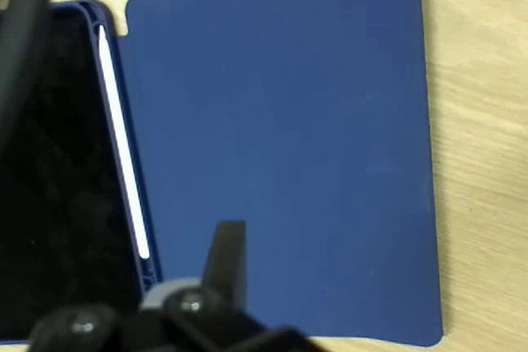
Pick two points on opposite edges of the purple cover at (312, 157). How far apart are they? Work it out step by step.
Actual span: about 19.6 cm
Edge pixels: (138, 169), (430, 149)
Span in pixels = sqrt((430 - 138)^2 + (169 - 149)^2) = 293 px
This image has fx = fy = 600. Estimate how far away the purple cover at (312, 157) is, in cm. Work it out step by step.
Depth = focal length * actual span / span in pixels = 600 * 19.6 / 293 = 40.1 cm
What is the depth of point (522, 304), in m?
0.425
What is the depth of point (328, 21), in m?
0.367
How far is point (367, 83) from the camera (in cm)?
37.5
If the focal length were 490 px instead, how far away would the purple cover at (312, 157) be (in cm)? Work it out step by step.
Depth = focal length * actual span / span in pixels = 490 * 19.6 / 293 = 32.8 cm
